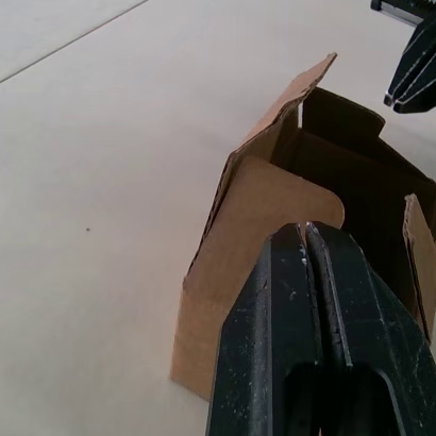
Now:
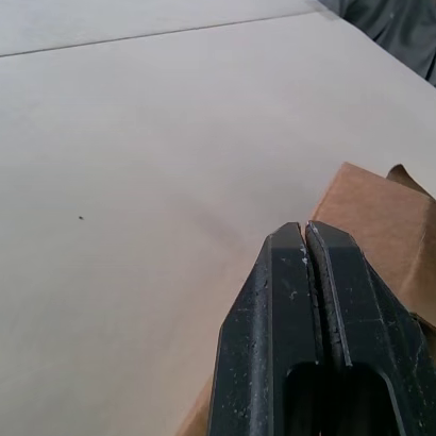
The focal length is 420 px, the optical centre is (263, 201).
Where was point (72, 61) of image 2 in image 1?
[32, 83]
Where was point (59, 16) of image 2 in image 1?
[3, 39]
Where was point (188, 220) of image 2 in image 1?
[179, 204]
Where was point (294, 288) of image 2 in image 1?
on the gripper
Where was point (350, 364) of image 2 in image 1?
on the gripper
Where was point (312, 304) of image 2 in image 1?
on the gripper
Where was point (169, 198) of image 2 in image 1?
[158, 189]
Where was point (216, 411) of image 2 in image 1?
on the gripper
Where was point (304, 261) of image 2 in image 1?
on the gripper
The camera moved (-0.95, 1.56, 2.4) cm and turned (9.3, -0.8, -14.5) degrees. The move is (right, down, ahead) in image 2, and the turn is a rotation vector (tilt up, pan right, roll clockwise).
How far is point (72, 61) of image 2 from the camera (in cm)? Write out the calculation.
Same point in image 1: (32, 83)
Lens distortion: small
Corrected for the turn = (32, 83) rotated by (-9.3, 0.8, 14.5) degrees = (76, 104)
Disparity in y = 104 - 61 = 43 px
Pixels from centre = 104 - 201 = -97 px
Depth = (focal length × move down - pixels from centre × move ahead) / disparity = (420 × 1.56 - (-97) × 2.4) / 43 = (655.2 - (-232.8)) / 43 = 888 / 43 = 20.7 cm
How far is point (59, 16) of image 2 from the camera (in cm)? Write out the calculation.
Same point in image 1: (3, 39)
Lens distortion: too large to triangulate
Estimated depth ≈ 23.4 cm
